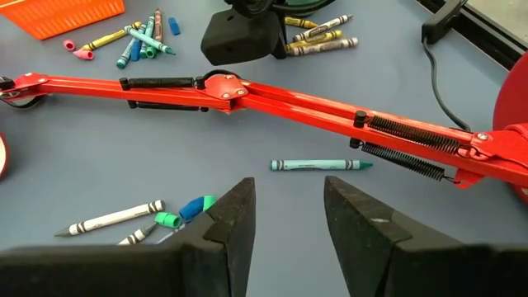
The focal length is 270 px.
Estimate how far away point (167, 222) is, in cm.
21.6
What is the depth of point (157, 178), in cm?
24.8
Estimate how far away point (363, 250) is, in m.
0.071
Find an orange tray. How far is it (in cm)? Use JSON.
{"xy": [46, 17], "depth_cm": 35.2}
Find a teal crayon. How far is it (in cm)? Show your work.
Position in the image: (281, 165)
Opposite edges: (270, 165), (372, 164)
Size in the image = sqrt((372 - 270)**2 + (165 - 164)**2) = 102 px
Real size ~ 9.0 cm
Distance = focal length * real size / size in the image = 270 * 9.0 / 102 = 23.8 cm
